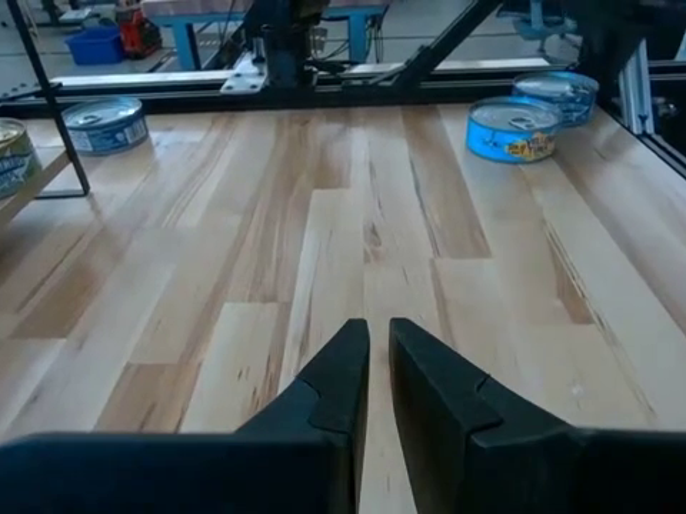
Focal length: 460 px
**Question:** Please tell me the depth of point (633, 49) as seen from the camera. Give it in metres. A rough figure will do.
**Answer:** 0.47

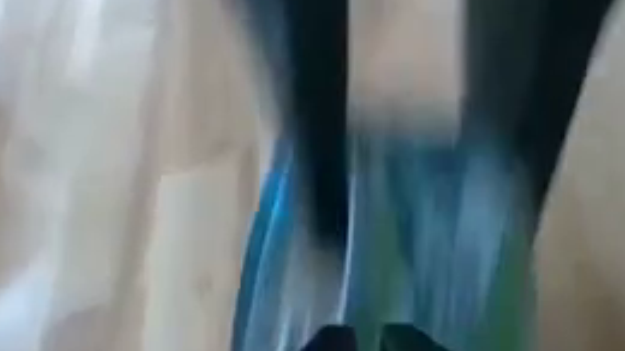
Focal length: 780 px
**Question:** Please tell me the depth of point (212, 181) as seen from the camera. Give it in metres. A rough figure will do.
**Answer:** 0.28

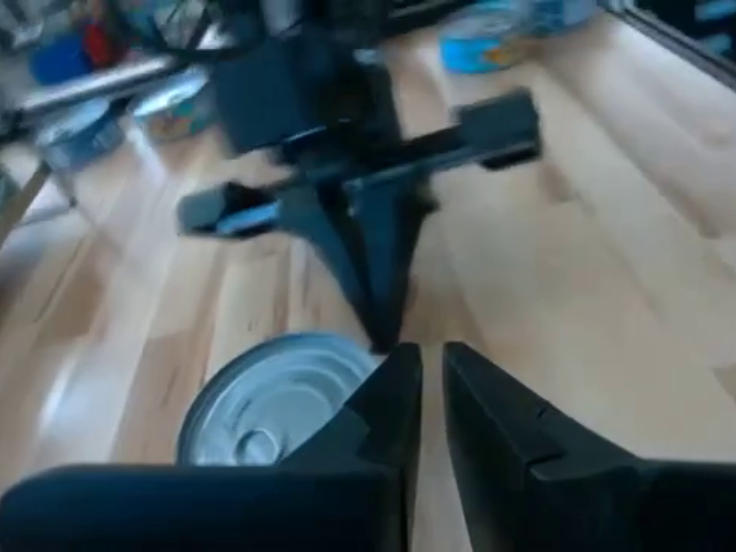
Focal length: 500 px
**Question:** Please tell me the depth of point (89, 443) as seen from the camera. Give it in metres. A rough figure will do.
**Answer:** 0.25

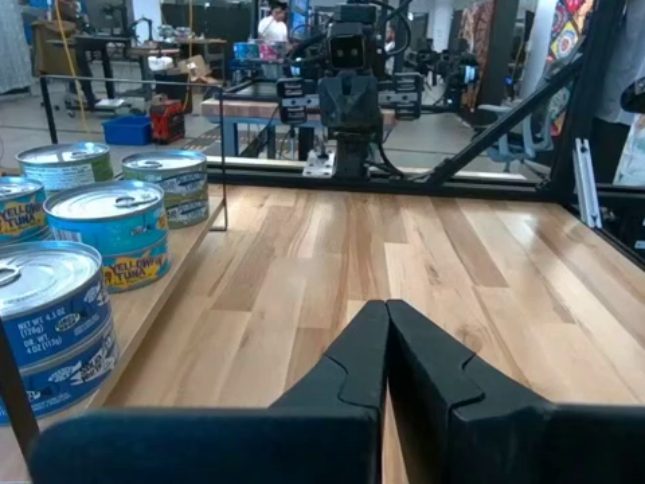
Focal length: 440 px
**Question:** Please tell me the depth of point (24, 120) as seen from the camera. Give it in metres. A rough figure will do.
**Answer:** 4.83

